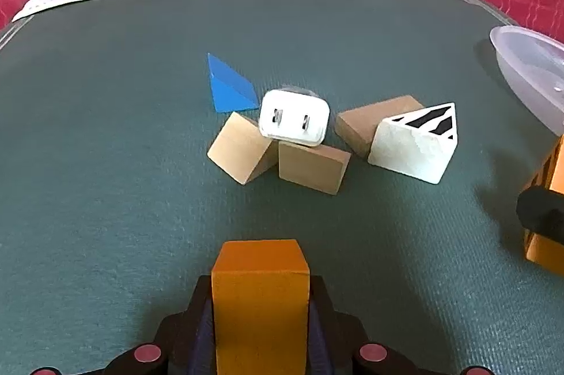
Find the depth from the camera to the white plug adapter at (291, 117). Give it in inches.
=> 6 in.
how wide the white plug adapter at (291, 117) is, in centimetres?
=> 3 cm.
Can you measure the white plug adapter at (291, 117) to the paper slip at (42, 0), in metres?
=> 0.49 m.
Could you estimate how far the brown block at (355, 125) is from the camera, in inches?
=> 7 in.
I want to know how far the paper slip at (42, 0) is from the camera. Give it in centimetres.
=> 40 cm.
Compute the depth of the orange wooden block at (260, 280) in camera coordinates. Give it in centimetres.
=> 10 cm.
